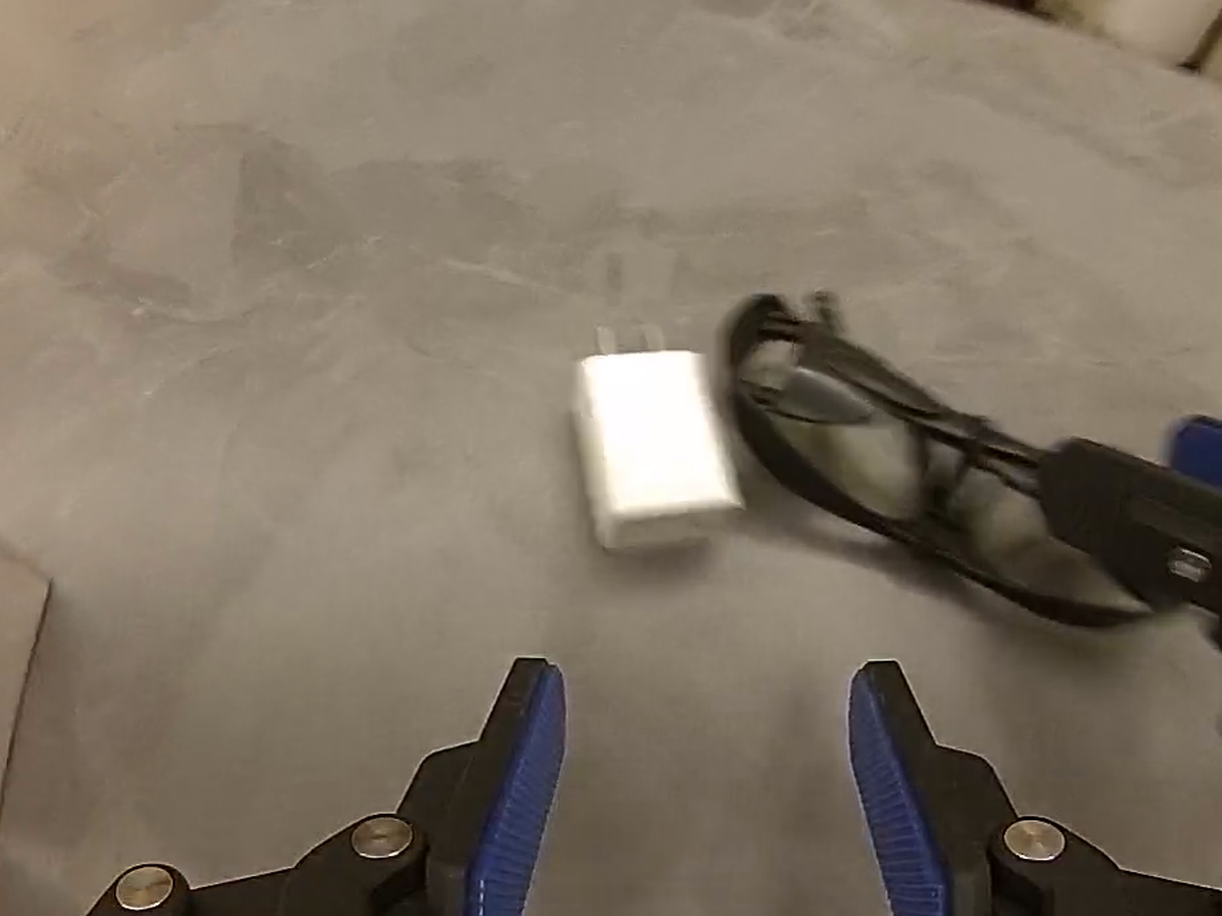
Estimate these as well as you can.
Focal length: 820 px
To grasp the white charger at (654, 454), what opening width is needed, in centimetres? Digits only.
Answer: 3
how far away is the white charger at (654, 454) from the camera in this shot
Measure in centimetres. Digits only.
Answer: 19
